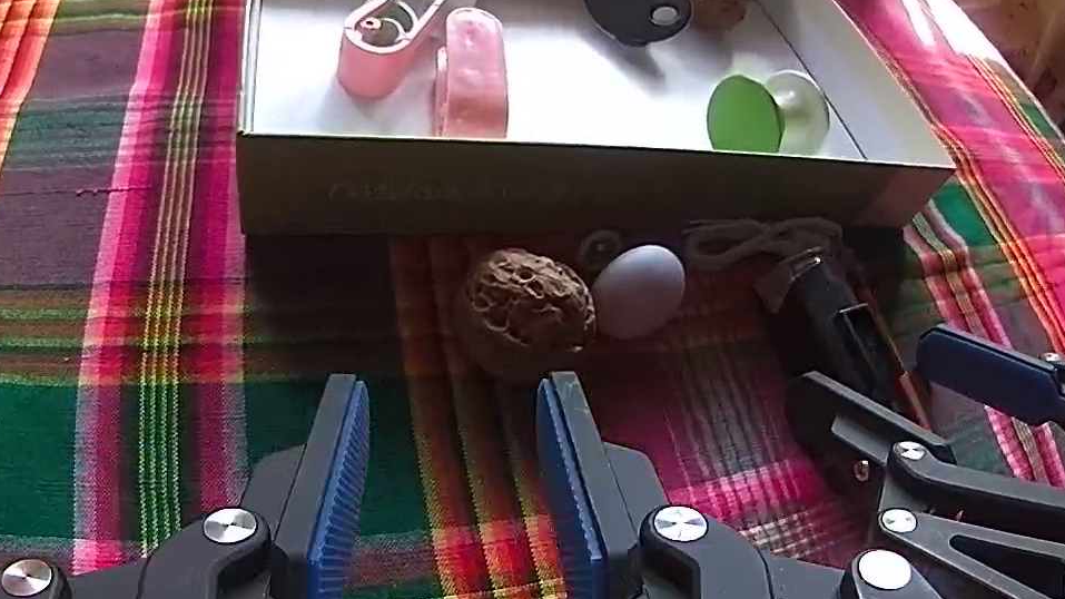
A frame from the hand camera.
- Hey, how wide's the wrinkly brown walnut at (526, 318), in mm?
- 29 millimetres.
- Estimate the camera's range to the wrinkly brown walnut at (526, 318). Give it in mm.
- 141 millimetres.
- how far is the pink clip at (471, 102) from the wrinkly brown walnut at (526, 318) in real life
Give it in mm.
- 67 millimetres.
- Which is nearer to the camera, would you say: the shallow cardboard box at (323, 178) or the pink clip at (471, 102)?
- The shallow cardboard box.
